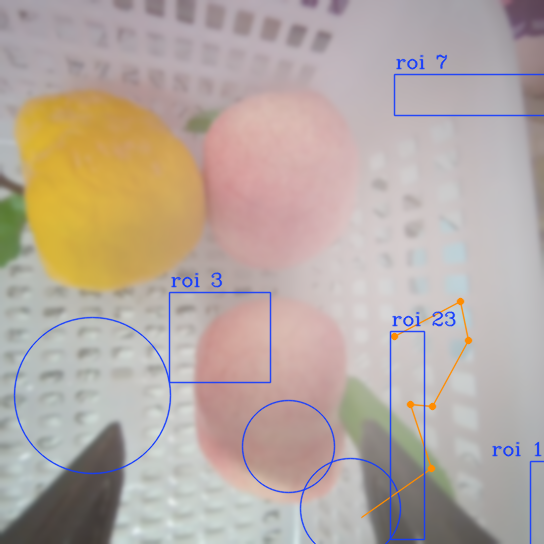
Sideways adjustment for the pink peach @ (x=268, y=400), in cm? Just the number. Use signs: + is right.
+0.8
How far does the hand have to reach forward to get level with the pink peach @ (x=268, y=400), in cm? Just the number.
1.2
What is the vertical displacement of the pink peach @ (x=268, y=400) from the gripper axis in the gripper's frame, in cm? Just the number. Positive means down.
-0.4
